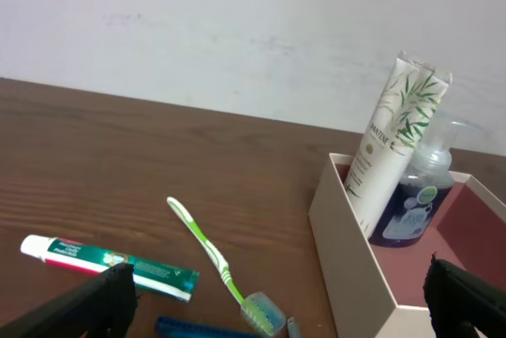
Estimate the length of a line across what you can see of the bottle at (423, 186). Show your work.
Real size ~ 15.7 cm
Edge pixels: (394, 246), (456, 121)
Size in the image = sqrt((456 - 394)**2 + (246 - 121)**2) = 140 px
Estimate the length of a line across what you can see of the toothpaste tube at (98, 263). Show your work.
Real size ~ 14.7 cm
Edge pixels: (22, 244), (194, 287)
Size in the image = sqrt((194 - 22)**2 + (287 - 244)**2) = 177 px
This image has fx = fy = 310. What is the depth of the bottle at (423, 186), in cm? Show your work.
Depth = focal length * real size / size in the image = 310 * 15.7 / 140 = 34.8 cm
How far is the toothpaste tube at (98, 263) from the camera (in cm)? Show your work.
Depth = focal length * real size / size in the image = 310 * 14.7 / 177 = 25.7 cm
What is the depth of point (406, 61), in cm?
26.5
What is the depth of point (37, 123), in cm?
43.5
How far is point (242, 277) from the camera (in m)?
0.29
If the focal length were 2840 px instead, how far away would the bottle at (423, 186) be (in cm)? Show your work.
Depth = focal length * real size / size in the image = 2840 * 15.7 / 140 = 318.5 cm
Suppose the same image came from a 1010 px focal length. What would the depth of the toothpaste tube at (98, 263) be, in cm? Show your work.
Depth = focal length * real size / size in the image = 1010 * 14.7 / 177 = 83.9 cm
